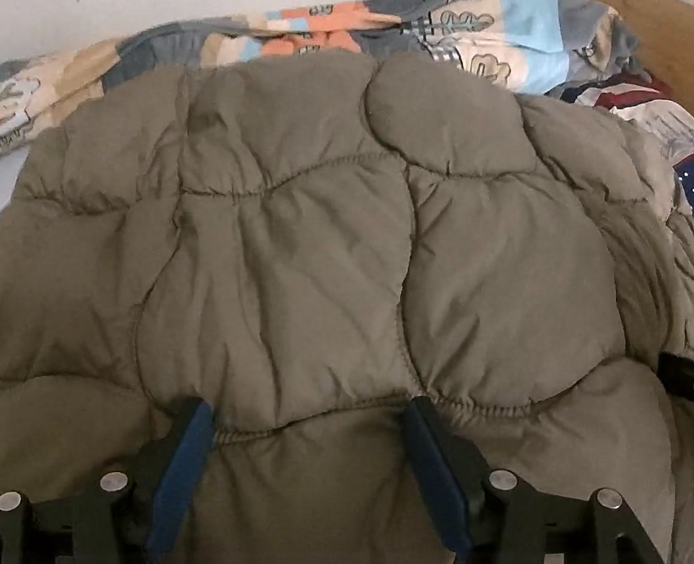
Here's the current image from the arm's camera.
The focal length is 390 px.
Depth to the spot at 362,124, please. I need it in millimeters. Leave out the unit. 165
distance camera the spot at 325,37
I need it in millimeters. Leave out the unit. 564
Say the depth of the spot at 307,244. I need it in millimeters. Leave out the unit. 126
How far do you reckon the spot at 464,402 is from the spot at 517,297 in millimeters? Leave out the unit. 37
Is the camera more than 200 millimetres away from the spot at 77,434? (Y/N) N
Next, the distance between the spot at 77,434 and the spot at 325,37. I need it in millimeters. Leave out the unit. 666
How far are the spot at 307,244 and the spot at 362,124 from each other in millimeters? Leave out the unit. 73
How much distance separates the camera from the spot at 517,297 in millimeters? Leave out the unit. 115
